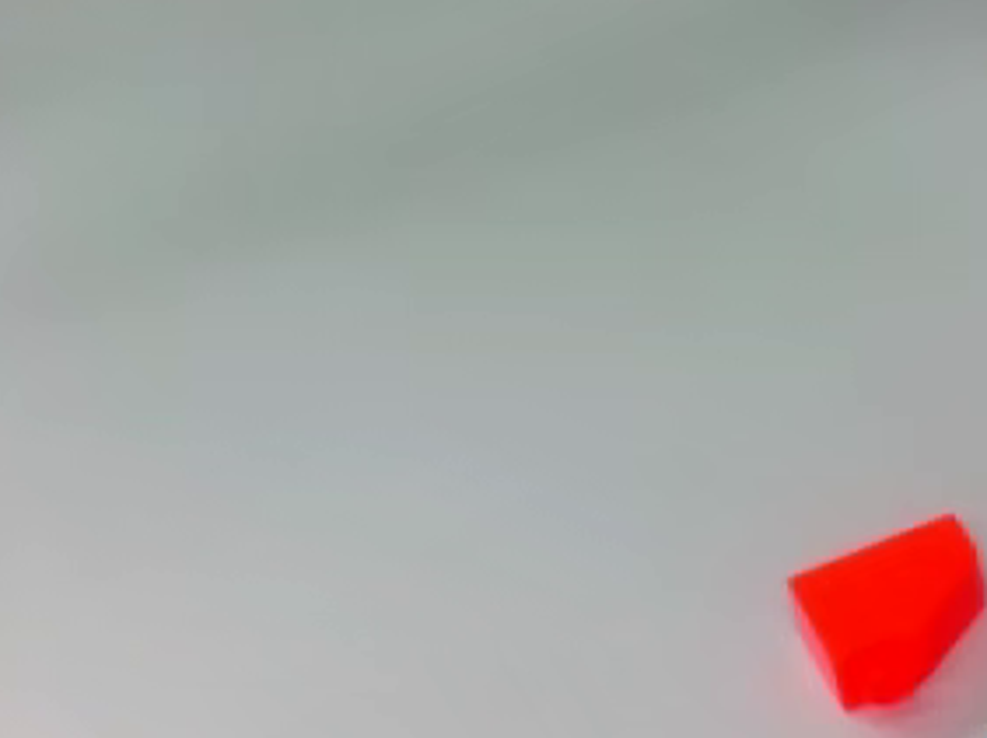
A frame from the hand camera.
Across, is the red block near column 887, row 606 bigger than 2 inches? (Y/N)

N

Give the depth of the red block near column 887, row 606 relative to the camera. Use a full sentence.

Looking through the camera, the red block near column 887, row 606 is about 14.1 inches away.

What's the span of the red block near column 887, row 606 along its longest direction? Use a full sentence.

The physical length of the red block near column 887, row 606 comes to roughly 1.3 inches.

